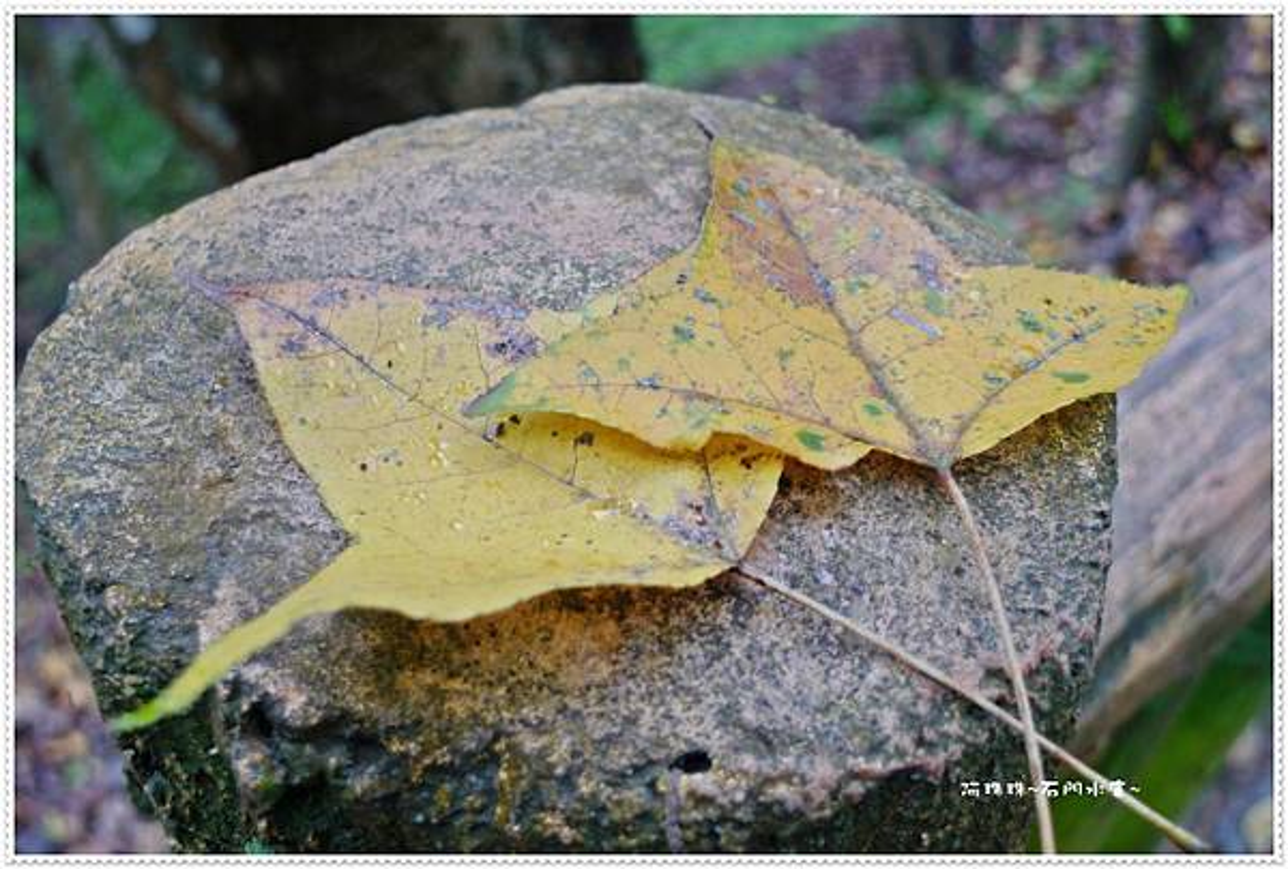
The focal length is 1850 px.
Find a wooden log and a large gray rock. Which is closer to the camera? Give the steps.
Wooden log: at (1188, 498), depth: about 40.1 cm
Large gray rock: at (552, 664), depth: about 28.3 cm
Comparison: 28.3 < 40.1
Closer to the camera: large gray rock
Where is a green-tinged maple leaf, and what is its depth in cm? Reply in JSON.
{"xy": [836, 333], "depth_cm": 30.0}
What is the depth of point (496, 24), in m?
0.53
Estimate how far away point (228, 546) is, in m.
0.29
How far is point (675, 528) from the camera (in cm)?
28.3
